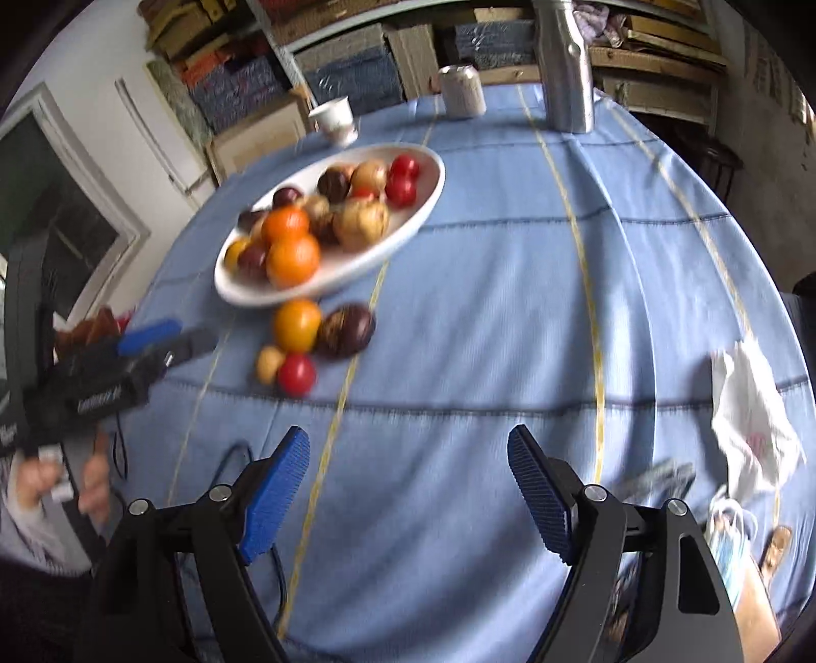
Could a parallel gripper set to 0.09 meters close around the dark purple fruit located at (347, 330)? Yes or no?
Yes.
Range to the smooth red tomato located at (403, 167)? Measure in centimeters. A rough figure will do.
28 centimeters.
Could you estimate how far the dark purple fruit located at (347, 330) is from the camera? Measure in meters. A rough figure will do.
0.20 meters.
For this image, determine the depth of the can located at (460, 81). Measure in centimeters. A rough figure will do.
34 centimeters.
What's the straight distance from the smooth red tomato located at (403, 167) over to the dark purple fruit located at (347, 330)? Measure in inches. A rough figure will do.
8 inches.
